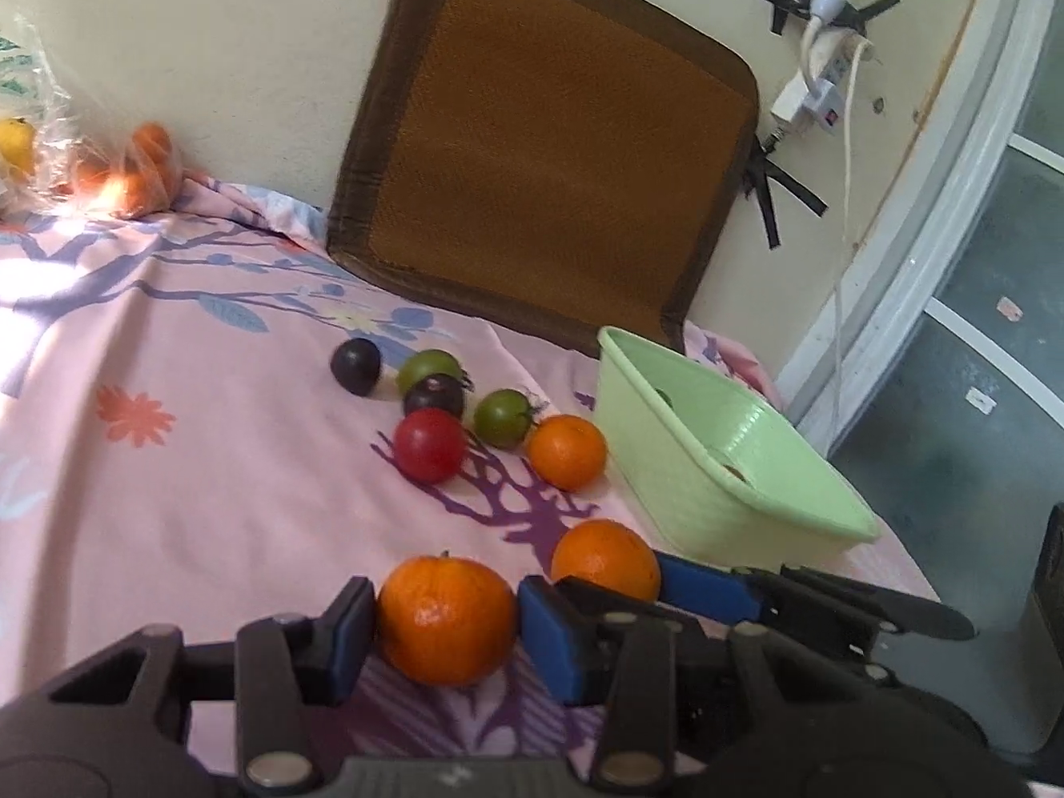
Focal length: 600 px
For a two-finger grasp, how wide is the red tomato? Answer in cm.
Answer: 2.7 cm
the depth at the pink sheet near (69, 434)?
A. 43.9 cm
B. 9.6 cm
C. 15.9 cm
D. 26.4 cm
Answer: C
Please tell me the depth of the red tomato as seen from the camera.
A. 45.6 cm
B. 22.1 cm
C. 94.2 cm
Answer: B
